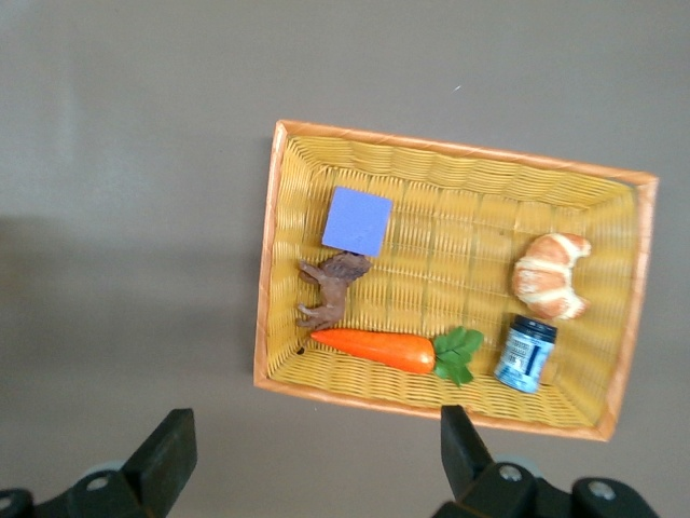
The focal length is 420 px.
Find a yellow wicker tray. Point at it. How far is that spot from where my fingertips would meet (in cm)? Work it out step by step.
Where the fingertips would meet: pixel (319, 412), depth ≈ 16.4 cm
Yellow wicker tray: pixel (470, 205), depth ≈ 48.1 cm
Ahead = object depth - fingertip depth = 48.1 - 16.4 = 31.7 cm
Right of the fingertips ≈ 15.3 cm
Down from the fingertips ≈ -12.3 cm
Straight-line distance = sqrt(ahead^2 + right^2 + down^2) = sqrt(31.7^2 + 15.3^2 + (-12.3)^2) = 37.3 cm
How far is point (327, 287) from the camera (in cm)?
46.3
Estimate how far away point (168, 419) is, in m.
0.138
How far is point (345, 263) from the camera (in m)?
0.460
